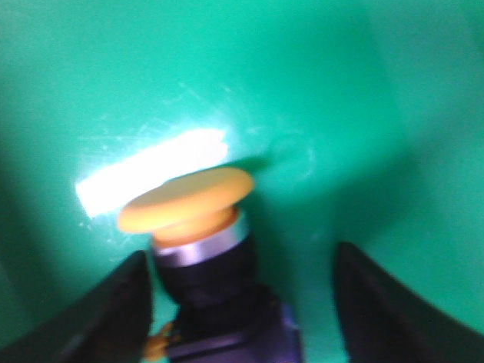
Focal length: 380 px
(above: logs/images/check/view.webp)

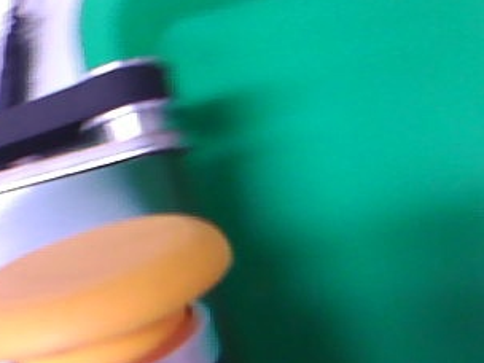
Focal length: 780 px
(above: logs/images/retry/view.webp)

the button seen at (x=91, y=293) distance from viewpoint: 9.7 centimeters
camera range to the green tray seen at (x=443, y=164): 27.5 centimeters
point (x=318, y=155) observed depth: 27.7 centimeters
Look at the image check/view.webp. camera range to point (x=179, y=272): 9.9 centimeters
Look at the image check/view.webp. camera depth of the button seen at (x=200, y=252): 9.7 centimeters
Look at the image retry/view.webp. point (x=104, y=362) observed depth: 9.8 centimeters
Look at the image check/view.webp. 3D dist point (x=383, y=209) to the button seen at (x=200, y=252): 6.5 centimeters
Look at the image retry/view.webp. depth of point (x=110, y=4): 25.9 centimeters
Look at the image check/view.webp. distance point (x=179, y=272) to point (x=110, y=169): 5.1 centimeters
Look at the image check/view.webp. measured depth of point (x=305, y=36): 12.0 centimeters
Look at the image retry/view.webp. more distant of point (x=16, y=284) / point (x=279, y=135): point (x=279, y=135)
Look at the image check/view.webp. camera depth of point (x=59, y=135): 13.0 centimeters
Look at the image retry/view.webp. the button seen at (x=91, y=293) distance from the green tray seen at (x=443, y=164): 19.9 centimeters
